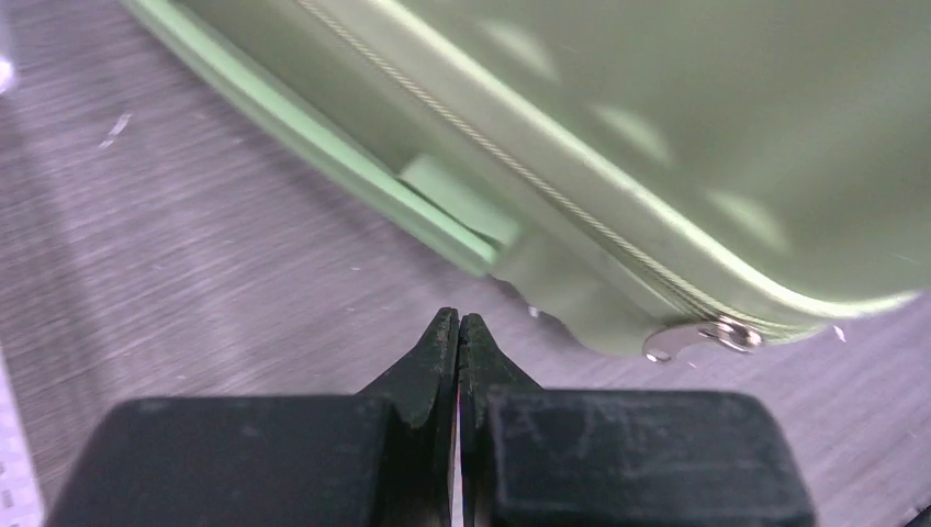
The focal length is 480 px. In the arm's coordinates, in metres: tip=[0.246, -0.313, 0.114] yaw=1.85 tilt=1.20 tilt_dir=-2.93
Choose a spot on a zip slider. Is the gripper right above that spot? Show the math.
Zip slider: pixel (726, 332)
Spot straight below the gripper: (430, 361)
Gap right in the picture ≈ 0.066 m
Gap up in the picture ≈ -0.009 m, ignoring height (the point only appears above the landing spot because of the viewpoint)
Picture right, in the arm's axes = (cos(yaw), sin(yaw)) = (cos(1.85), sin(1.85)) = (-0.276, 0.961)
Picture up, in the arm's axes = (-sin(yaw), cos(yaw)) = (-0.961, -0.276)
Move = gap right · picture right + gap up · picture up = 0.066 · (-0.276, 0.961) + (-0.009) · (-0.961, -0.276) = (-0.010, 0.066) m
Goal = tip + move = (0.246, -0.313) + (-0.010, 0.066) = (0.236, -0.247) m
Distance to move = √((-0.010)² + 0.066²) = 0.067 m
Lined up (within 0.02 m)? 0.067 ≥ 0.02, so no
